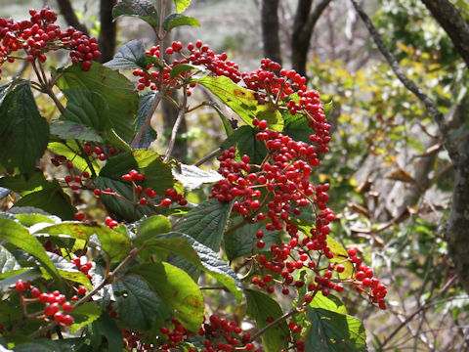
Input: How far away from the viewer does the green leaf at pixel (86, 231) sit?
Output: About 68.1 centimetres.
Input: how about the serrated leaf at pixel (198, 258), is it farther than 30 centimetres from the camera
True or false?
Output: True.
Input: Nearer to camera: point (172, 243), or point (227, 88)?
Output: Point (172, 243).
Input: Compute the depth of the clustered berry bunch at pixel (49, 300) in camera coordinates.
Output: About 65.3 centimetres.
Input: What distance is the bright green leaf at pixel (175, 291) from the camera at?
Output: About 72.0 centimetres.
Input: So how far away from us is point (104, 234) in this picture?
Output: About 68.3 centimetres.
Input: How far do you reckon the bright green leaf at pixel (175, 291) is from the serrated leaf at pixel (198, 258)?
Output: About 5.1 centimetres.
